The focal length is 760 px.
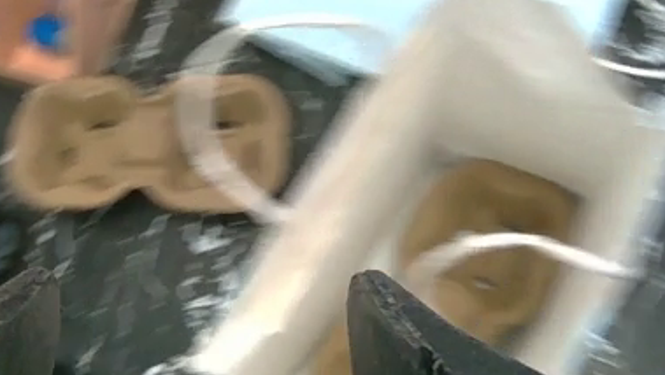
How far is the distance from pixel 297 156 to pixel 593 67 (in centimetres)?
29.0

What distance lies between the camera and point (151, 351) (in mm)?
575

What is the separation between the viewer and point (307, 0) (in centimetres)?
60.0

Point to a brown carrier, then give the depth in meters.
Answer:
(476, 274), 0.547 meters

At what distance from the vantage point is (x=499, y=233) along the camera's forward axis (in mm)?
536

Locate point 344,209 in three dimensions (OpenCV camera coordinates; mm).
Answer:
(5, 11, 371)

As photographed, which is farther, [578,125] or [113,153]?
[113,153]

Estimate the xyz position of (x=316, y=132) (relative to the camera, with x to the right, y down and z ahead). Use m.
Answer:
(-0.014, -0.044, 0.611)

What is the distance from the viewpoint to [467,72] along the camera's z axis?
1.370 feet

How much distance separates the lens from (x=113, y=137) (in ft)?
2.014

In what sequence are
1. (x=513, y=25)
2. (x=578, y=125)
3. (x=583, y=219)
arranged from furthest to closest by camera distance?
(x=583, y=219)
(x=578, y=125)
(x=513, y=25)

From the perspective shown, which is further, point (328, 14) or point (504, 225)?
point (328, 14)

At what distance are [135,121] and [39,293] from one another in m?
0.461

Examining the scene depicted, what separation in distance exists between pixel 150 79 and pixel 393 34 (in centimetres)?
20.7

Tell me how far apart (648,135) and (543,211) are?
0.167 m

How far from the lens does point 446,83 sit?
17.18 inches

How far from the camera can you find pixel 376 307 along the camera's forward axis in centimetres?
12.1

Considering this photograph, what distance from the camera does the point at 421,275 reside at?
0.557 metres
